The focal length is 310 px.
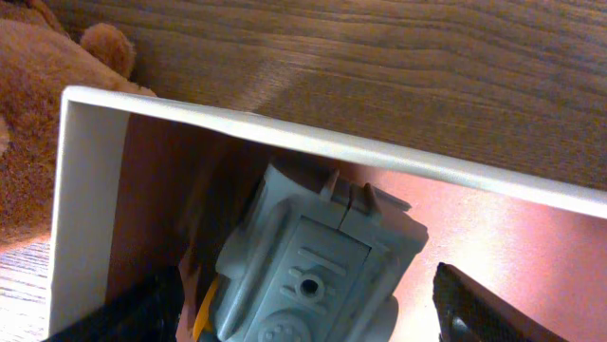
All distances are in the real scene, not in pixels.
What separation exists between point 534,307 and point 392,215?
11.2 cm

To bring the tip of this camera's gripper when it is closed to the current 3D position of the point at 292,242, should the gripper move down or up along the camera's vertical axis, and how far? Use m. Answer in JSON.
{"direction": "up", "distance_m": 0.017}

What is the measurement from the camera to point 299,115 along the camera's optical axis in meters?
0.141

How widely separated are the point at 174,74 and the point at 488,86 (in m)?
0.141

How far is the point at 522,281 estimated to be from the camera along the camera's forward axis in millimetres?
134

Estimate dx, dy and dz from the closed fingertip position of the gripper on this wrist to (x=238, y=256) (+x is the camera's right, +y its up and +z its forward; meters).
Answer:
(-0.016, 0.013, -0.015)

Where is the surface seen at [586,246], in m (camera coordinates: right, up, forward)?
(0.121, -0.033, 0.129)

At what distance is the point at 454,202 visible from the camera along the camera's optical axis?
0.437 feet

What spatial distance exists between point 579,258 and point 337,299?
124mm

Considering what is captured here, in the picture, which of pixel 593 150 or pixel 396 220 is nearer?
pixel 396 220

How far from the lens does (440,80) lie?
129 millimetres

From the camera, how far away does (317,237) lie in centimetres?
7.3

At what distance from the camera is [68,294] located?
0.208 feet

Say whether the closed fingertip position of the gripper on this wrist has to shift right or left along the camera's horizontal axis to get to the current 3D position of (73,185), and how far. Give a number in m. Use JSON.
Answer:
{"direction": "left", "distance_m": 0.044}

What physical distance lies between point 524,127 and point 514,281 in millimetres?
67

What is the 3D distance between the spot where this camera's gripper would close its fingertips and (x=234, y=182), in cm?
6.4

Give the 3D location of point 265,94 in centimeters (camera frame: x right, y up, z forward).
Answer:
(-1.7, 3.5, 14.4)

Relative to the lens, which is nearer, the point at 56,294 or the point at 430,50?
the point at 56,294

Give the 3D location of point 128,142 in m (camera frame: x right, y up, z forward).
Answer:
(-0.041, 0.007, 0.073)

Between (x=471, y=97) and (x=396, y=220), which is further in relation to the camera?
(x=471, y=97)

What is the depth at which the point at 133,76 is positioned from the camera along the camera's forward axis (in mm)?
149

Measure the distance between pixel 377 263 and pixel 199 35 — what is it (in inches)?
5.15

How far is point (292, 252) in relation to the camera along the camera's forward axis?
0.242 feet

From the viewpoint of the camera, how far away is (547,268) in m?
0.132

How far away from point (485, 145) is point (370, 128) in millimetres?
48
